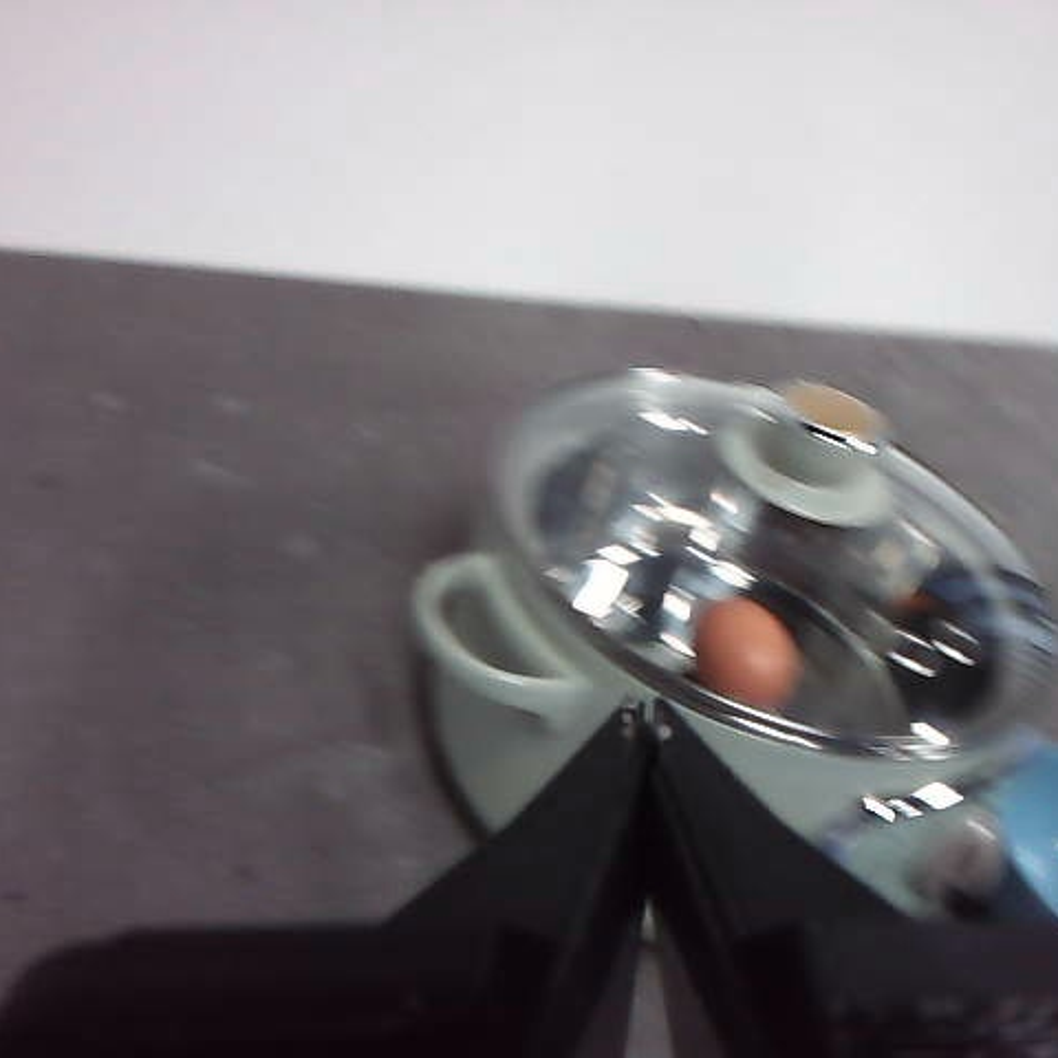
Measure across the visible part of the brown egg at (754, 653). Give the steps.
Real span ≈ 4.9 cm
Edges: (697, 632), (798, 670)
Span in pixels = √((798 − 697)² + (670 − 632)²) = 108 px
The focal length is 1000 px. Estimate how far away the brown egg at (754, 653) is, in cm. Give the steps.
Distance from the camera = focal length × real span ÷ span in pixels = 1000 × 4.9 ÷ 108 = 45.4 cm
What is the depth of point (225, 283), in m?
0.741
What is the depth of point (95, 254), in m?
0.726
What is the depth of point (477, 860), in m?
0.089
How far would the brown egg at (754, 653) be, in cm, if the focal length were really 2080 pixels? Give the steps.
Distance from the camera = focal length × real span ÷ span in pixels = 2080 × 4.9 ÷ 108 = 94.4 cm
